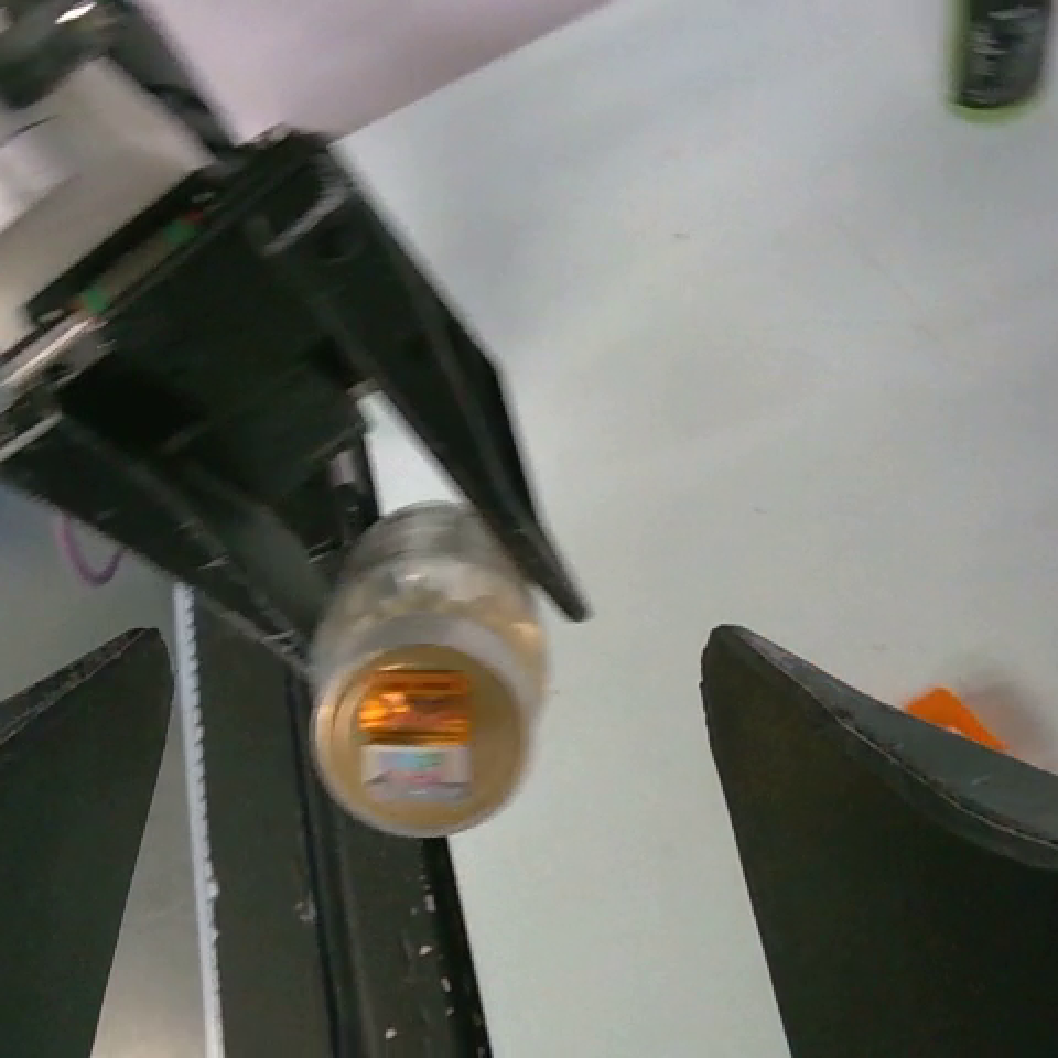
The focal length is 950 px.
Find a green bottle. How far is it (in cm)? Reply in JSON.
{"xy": [986, 65], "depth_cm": 49.5}
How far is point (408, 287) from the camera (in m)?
0.19
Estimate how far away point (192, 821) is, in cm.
51.5
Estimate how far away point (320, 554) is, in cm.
56.7
